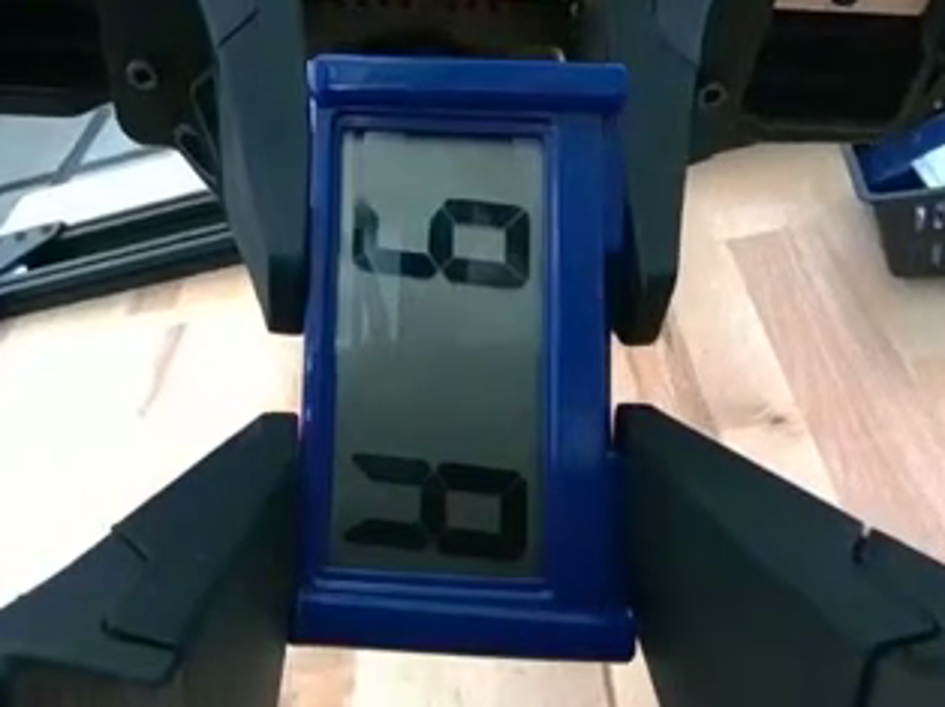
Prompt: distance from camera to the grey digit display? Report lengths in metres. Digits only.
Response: 0.100

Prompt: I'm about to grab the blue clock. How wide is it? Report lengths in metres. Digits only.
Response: 0.030

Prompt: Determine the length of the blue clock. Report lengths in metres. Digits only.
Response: 0.058

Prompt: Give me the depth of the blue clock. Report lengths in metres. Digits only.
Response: 0.092

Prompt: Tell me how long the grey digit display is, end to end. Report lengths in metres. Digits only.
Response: 0.044

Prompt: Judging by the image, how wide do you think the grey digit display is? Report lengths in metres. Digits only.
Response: 0.020

